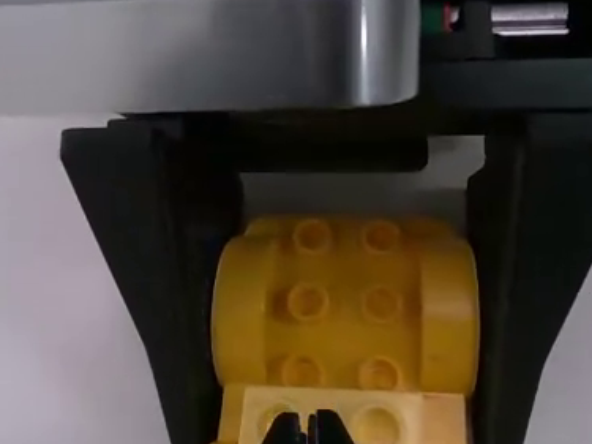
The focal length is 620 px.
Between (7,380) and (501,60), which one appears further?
(7,380)

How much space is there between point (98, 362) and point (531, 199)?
0.384 feet

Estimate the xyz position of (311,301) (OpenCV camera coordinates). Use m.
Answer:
(0.003, 0.016, 0.126)

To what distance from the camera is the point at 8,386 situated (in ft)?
0.529

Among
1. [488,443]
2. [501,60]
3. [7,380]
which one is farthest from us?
[7,380]

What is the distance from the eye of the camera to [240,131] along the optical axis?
0.141 m

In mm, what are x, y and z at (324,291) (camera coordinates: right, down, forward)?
(6, 14, 125)

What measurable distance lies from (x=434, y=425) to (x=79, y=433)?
90mm

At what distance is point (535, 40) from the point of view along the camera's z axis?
0.362ft

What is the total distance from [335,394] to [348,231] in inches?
1.39

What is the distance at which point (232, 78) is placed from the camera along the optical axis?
0.056 meters

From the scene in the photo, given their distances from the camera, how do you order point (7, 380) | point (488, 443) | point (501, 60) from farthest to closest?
point (7, 380) → point (488, 443) → point (501, 60)

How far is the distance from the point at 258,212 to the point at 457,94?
88mm

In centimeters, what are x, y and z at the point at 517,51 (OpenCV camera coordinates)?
(4.0, -3.1, 11.1)

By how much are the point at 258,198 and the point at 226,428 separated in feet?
0.242

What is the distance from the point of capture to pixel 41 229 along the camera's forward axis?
7.24 inches

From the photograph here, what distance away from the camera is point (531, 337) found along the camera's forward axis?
0.110 metres

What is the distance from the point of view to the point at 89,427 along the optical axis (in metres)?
0.154

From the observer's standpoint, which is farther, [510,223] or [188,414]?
[188,414]

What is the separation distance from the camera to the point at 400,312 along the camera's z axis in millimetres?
123

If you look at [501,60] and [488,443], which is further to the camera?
[488,443]

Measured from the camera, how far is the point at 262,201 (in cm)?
17.9
